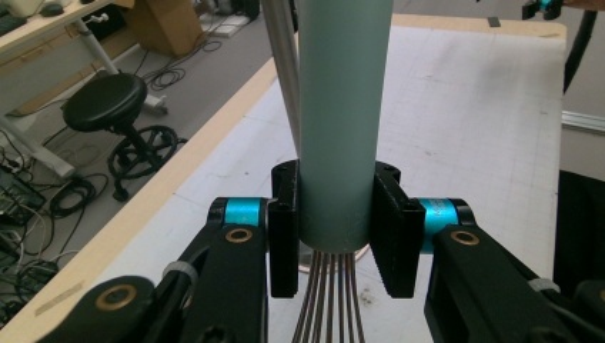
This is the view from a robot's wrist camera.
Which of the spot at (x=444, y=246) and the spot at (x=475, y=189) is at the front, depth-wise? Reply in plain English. The spot at (x=444, y=246) is nearer the lens.
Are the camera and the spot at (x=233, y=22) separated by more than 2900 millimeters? no
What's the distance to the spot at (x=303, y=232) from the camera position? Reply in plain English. Approximately 100 millimeters.
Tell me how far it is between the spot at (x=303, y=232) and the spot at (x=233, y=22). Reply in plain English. Approximately 2570 millimeters.
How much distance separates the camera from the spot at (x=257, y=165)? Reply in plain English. Looks like 509 millimeters.
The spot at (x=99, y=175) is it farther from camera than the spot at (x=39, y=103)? no
